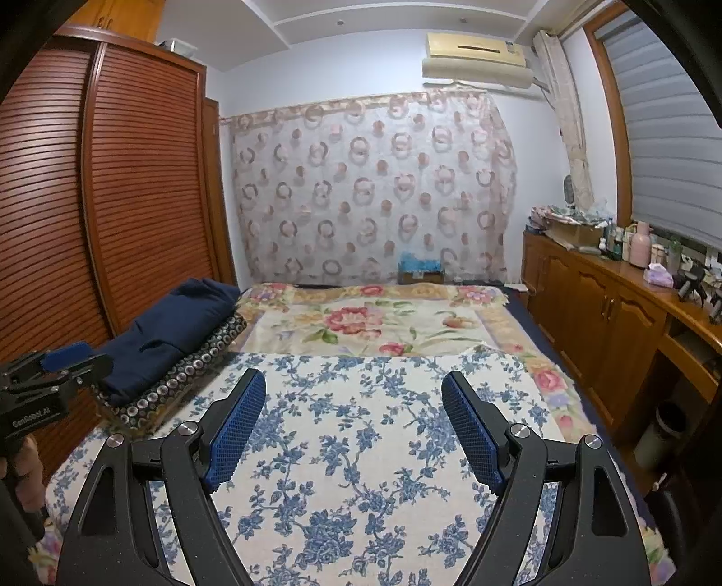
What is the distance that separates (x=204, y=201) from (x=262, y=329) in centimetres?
72.1

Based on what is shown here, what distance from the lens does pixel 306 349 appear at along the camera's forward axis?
3.247 feet

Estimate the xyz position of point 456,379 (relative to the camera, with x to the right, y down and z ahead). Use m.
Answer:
(0.042, 0.033, 0.105)

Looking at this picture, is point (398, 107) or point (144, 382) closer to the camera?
point (144, 382)

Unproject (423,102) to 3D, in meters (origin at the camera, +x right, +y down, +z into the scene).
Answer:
(0.517, -1.432, 1.613)

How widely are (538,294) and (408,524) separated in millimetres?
1958

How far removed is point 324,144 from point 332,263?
3.075ft

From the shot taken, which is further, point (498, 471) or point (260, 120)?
point (260, 120)

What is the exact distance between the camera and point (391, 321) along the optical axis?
1167mm

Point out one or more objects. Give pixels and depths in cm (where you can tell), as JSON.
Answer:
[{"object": "wooden cabinet", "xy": [613, 315]}, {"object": "patterned curtain", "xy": [375, 189], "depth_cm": 193.2}]

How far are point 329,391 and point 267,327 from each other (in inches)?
33.17

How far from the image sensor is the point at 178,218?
102.3cm

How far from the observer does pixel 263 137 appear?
1865mm

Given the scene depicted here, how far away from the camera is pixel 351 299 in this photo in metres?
1.404

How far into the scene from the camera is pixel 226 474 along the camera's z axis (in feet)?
0.227

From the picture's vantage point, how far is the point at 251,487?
0.235m

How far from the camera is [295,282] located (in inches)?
89.31

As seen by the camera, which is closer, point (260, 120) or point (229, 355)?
point (229, 355)
